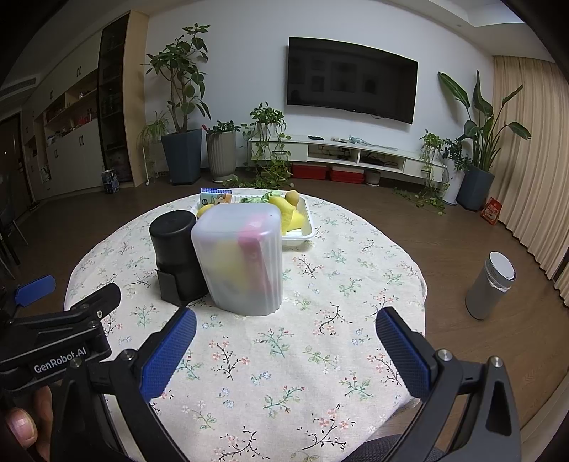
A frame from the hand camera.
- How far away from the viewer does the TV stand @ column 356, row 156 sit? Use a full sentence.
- The distance between the lens and the TV stand @ column 356, row 156 is 74 inches.
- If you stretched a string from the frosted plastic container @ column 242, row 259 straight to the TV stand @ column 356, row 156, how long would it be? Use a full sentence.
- Measured in 3D, the distance from the frosted plastic container @ column 242, row 259 to the TV stand @ column 356, row 156 is 78 inches.
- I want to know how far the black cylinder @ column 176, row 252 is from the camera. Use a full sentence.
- The distance from the camera to the black cylinder @ column 176, row 252 is 10 inches.
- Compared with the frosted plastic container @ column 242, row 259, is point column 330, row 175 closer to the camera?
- Nope
